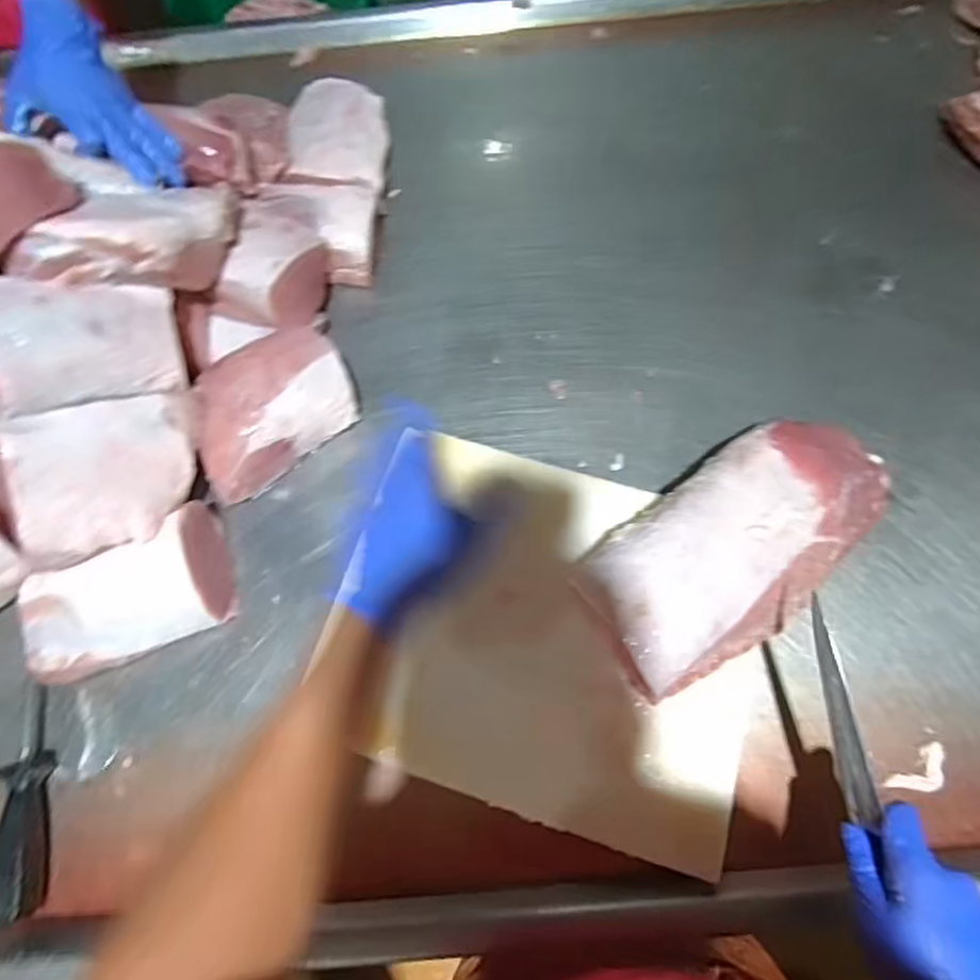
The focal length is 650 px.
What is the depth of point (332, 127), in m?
0.784
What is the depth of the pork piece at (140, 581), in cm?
60.1
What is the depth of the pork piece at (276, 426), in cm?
66.7
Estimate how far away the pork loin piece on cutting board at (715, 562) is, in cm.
55.2
